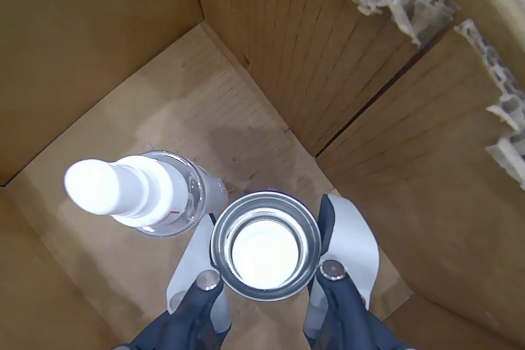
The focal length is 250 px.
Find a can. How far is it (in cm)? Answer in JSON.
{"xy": [265, 242], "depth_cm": 9.1}
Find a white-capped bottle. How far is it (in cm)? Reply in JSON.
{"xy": [160, 193], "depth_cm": 9.2}
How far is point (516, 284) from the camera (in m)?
0.089
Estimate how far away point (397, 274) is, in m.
0.206
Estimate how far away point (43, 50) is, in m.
0.135
